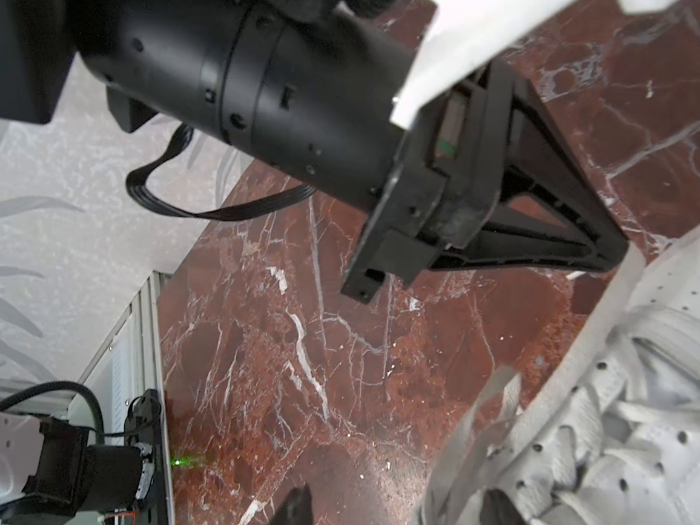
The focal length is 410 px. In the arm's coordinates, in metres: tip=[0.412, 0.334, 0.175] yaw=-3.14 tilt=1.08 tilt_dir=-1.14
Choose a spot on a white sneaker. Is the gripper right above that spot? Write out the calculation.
White sneaker: pixel (690, 453)
Going straight down, the gripper lands at: (582, 497)
Gap right in the picture ≈ 0.055 m
Gap up in the picture ≈ 0.014 m
Picture right, in the arm's axes = (cos(yaw), sin(yaw)) = (cos(-3.14), sin(-3.14)) = (-1.000, -0.002)
Picture up, in the arm's axes = (-sin(yaw), cos(yaw)) = (0.002, -1.000)
Move = gap right · picture right + gap up · picture up = 0.055 · (-1.000, -0.002) + 0.014 · (0.002, -1.000) = (-0.055, -0.014) m
Target = tip + move = (0.412, 0.334) + (-0.055, -0.014) = (0.357, 0.320) m
Distance to move = √((-0.055)² + (-0.014)²) = 0.057 m
Lined up (within 0.02 m)? 0.057 ≥ 0.02, so no
